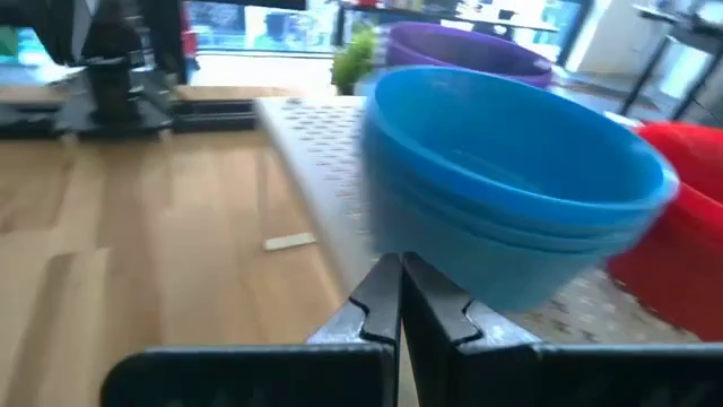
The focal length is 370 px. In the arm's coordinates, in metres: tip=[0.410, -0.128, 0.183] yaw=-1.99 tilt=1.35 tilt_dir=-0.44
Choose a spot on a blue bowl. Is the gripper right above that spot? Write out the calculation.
Blue bowl: at (503, 143)
Spot straight below the gripper: below the image
Gap right in the image ≈ 0.062 m
Gap up in the image ≈ 0.104 m
Image right, in the arm's axes = (cos(yaw), sin(yaw)) = (cos(-1.99), sin(-1.99)) = (-0.407, -0.913)
Image up, in the arm's axes = (-sin(yaw), cos(yaw)) = (0.913, -0.407)
Move = gap right × image right + gap up × image up = 0.062 × (-0.407, -0.913) + 0.104 × (0.913, -0.407) = (0.070, -0.099) m
Target = tip + move = (0.410, -0.128) + (0.070, -0.099) = (0.480, -0.227) m
Distance to move = √(0.070² + (-0.099)²) = 0.121 m
Lined up (within 0.02 m)? 0.121 ≥ 0.02, so no
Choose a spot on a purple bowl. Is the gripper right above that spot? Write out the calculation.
Purple bowl: at (423, 44)
Spot straight below the gripper: below the image
Gap right in the image ≈ 0.026 m
Gap up in the image ≈ 0.216 m
Image right, in the arm's axes = (cos(yaw), sin(yaw)) = (cos(-1.99), sin(-1.99)) = (-0.407, -0.913)
Image up, in the arm's axes = (-sin(yaw), cos(yaw)) = (0.913, -0.407)
Move = gap right × image right + gap up × image up = 0.026 × (-0.407, -0.913) + 0.216 × (0.913, -0.407) = (0.187, -0.112) m
Target = tip + move = (0.410, -0.128) + (0.187, -0.112) = (0.597, -0.240) m
Distance to move = √(0.187² + (-0.112)²) = 0.218 m
Lined up (within 0.02 m)? 0.218 ≥ 0.02, so no
